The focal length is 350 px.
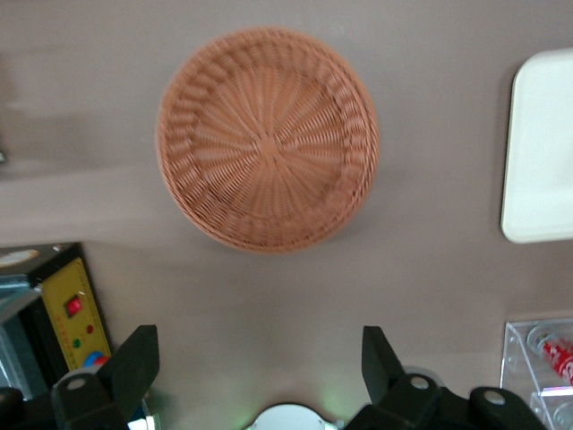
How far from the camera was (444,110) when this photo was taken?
19.20 inches

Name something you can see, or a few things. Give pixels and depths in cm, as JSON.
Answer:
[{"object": "tray", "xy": [541, 152], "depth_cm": 50.1}]

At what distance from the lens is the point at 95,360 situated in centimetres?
57.4

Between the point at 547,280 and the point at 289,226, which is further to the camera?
the point at 547,280

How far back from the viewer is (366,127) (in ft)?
1.448

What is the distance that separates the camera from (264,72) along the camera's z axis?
46.6 cm

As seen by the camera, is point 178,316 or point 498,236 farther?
point 178,316

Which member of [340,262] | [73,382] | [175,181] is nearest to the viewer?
[73,382]

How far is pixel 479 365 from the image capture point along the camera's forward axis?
61.9 centimetres

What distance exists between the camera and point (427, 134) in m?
0.498

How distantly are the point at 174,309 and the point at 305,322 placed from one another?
0.229 meters

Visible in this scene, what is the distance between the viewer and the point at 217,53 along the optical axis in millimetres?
423

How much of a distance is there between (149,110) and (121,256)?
0.242 meters

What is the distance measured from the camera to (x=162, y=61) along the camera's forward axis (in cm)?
47.7

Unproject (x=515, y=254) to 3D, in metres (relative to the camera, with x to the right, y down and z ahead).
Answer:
(0.362, 0.056, 0.552)

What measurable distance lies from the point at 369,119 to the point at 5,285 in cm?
51.3

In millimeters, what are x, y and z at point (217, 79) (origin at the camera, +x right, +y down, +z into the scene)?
(-96, -188, 464)

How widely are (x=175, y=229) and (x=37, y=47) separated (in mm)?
312
